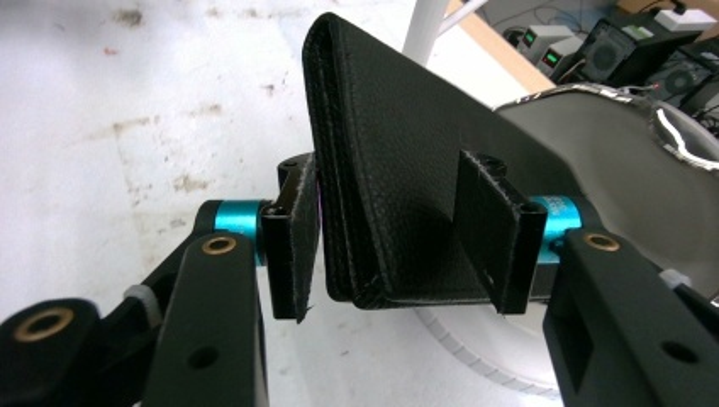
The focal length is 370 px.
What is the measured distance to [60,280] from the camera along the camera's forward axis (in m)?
0.20

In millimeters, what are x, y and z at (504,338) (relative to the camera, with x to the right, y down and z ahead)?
(80, 75, 203)

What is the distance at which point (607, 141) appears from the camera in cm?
20.3

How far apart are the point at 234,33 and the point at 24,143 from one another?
0.637 ft

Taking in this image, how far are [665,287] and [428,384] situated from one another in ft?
0.52

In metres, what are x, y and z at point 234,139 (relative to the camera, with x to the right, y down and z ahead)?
(-0.092, -0.047, 0.273)

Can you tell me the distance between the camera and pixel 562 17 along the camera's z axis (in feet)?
7.03

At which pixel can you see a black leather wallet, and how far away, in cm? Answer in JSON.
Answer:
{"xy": [399, 160], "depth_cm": 12.0}

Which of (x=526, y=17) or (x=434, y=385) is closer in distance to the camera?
(x=434, y=385)

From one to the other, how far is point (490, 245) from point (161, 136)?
0.25 m

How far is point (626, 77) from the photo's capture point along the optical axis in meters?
1.32

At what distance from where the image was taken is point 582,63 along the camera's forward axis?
1.39 meters

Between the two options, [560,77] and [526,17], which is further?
[526,17]

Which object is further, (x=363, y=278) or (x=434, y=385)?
(x=434, y=385)

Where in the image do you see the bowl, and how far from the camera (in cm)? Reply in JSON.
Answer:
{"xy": [594, 144], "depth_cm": 21.0}

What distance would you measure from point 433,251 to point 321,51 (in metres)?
0.08

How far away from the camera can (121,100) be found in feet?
0.91

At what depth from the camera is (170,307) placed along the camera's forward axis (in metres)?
0.06

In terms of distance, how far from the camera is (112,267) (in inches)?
8.04
